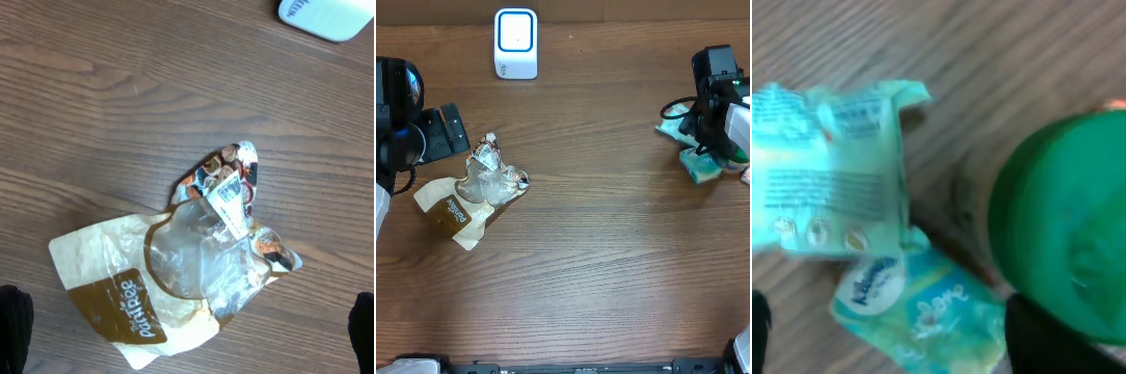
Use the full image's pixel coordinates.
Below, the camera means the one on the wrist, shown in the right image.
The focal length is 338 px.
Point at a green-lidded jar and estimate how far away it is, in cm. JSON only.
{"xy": [1110, 222], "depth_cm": 9.0}
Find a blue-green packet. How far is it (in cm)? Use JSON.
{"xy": [918, 313], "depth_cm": 14.0}
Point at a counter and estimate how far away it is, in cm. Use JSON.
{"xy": [1001, 62], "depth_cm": 16.9}
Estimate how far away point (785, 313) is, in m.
0.177
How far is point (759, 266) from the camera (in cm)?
17.5
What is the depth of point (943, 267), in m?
0.146
